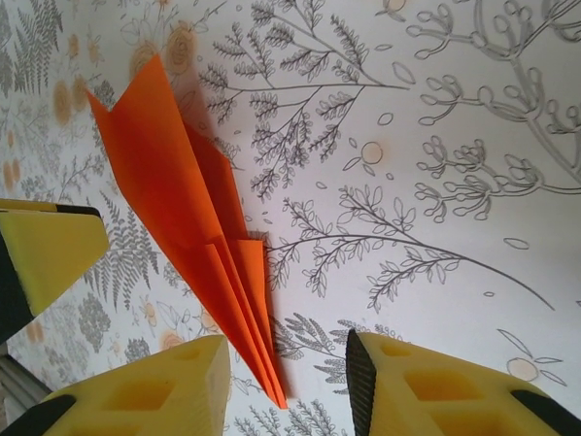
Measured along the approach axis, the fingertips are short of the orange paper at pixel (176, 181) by 4.9 inches.
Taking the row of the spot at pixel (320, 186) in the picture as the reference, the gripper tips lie below it.
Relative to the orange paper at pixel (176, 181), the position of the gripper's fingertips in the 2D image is lower.
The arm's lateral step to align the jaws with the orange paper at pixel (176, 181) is 2.4 inches to the left.
